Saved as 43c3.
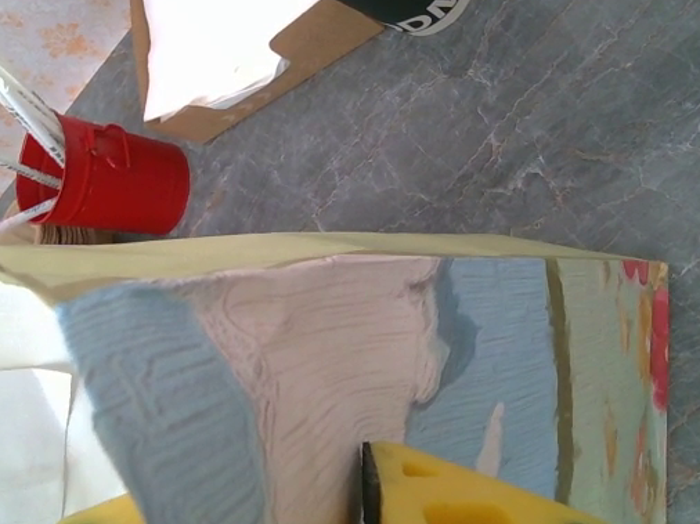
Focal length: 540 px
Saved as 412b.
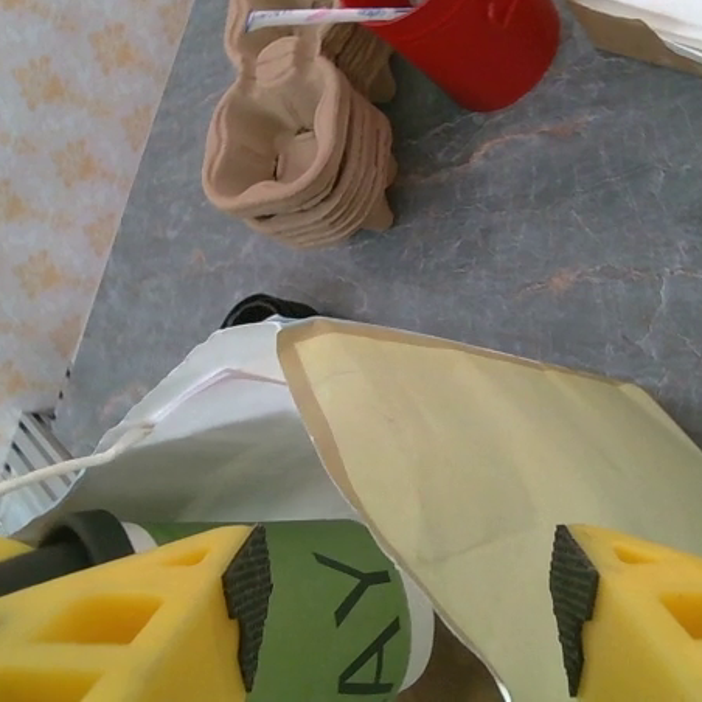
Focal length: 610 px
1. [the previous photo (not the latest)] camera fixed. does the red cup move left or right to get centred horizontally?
right
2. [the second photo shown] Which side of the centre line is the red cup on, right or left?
right
